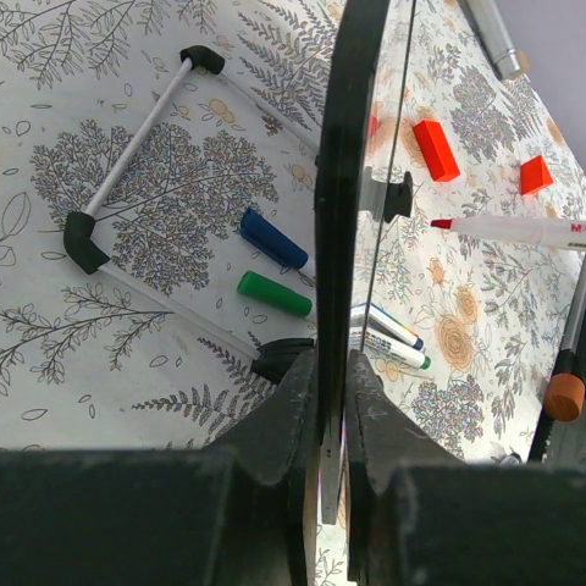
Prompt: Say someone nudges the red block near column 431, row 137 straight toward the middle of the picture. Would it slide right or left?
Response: left

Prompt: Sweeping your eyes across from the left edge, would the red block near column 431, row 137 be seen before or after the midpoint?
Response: after

